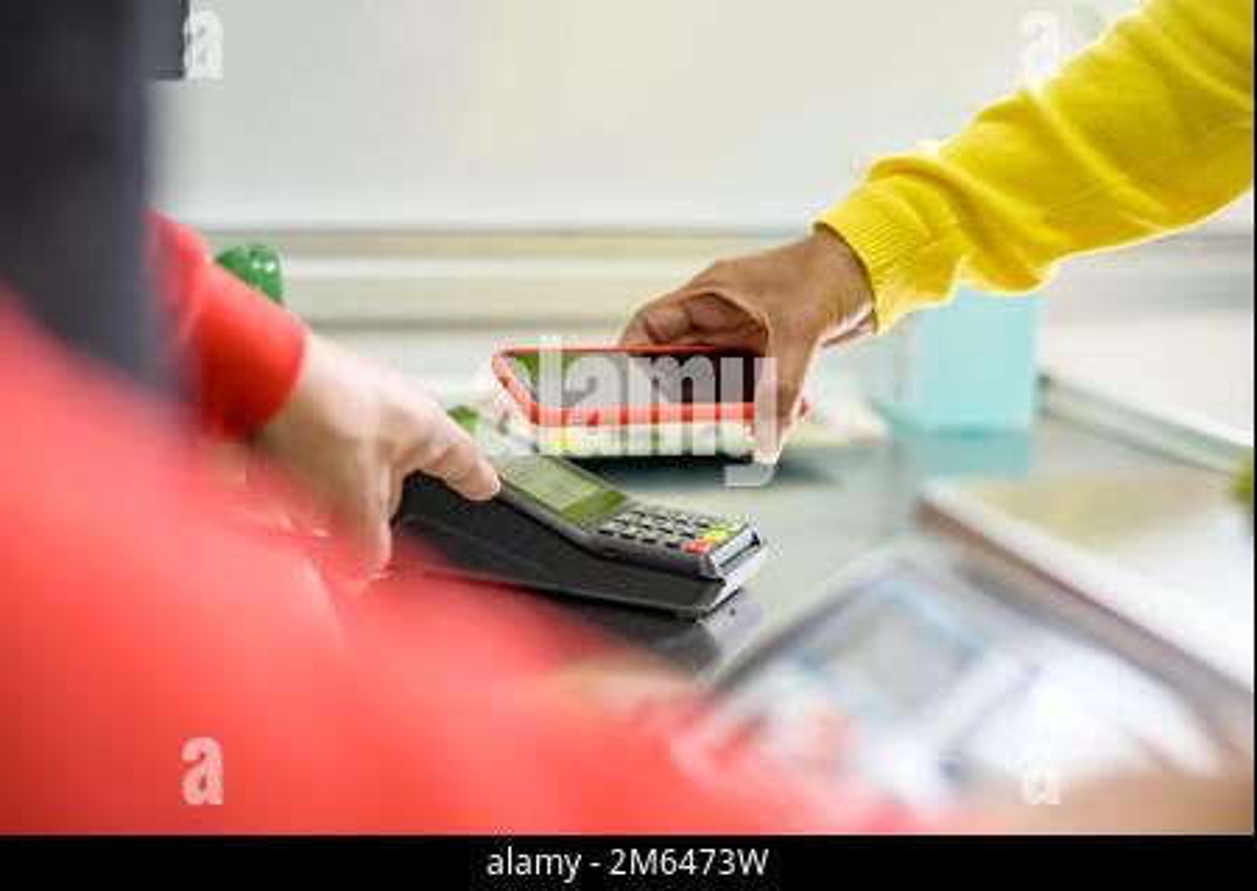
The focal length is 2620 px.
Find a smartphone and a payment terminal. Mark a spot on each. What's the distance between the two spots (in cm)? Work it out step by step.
Smartphone: at (635, 398), depth ≈ 121.8 cm
Payment terminal: at (579, 534), depth ≈ 125.5 cm
Difference in the image plane ≈ 7.0 cm
Depth difference = 125.5 - 121.8 = 3.7 cm
Distance = √(difference in the image plane² + depth difference²) = √(7.0² + 3.7²) = 7.9 cm
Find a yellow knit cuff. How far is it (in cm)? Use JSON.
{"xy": [878, 249], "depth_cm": 130.7}
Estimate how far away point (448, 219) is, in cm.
146.4
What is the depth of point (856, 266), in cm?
131.3
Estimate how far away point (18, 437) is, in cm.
97.0
